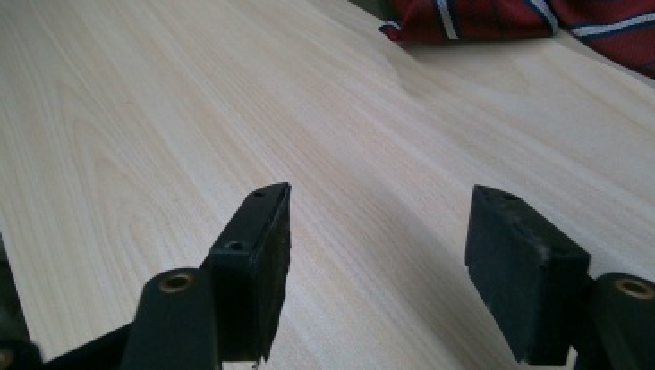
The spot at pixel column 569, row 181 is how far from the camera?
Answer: 13.6 centimeters
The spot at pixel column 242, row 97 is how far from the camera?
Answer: 20.4 centimeters
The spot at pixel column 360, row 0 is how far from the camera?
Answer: 19.9 centimeters
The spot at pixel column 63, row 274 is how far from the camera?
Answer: 19.9 centimeters
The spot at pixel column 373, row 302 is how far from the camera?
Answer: 14.4 centimeters
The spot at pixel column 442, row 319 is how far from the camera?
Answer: 13.4 centimeters
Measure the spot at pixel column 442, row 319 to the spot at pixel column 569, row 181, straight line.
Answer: 6.7 centimeters
